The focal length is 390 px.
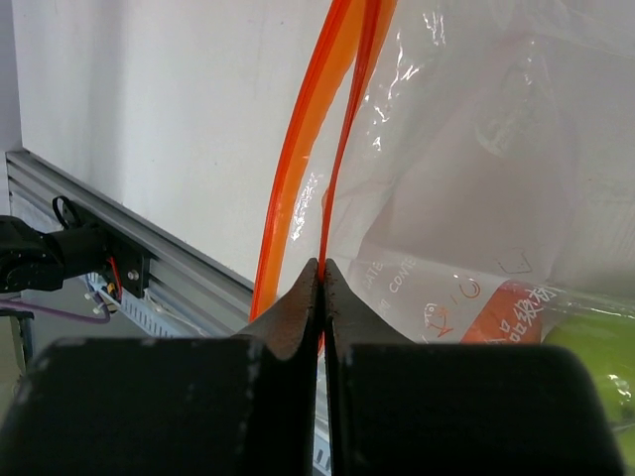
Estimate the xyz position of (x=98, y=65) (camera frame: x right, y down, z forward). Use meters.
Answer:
(-0.312, -0.231, 0.496)

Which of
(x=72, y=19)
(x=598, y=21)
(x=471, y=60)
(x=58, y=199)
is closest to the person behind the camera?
(x=598, y=21)

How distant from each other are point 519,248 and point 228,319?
12.35 inches

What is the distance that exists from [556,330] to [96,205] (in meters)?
0.587

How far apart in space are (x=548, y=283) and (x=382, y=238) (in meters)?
0.125

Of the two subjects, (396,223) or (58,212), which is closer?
(396,223)

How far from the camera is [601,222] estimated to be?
0.235 meters

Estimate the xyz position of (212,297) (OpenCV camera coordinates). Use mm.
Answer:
(-142, 68, 446)

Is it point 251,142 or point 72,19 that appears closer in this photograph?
point 251,142

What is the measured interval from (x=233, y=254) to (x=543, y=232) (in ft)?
0.977

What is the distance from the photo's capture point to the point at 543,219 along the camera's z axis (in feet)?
0.825

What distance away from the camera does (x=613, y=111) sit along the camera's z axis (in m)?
0.223

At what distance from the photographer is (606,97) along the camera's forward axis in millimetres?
224

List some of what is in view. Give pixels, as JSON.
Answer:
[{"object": "clear bag", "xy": [476, 149]}]

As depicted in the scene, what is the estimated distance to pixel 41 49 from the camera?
57.6cm

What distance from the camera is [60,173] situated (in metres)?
0.613

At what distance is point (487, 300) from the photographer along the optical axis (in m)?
0.273

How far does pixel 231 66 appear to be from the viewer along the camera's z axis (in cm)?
37.2
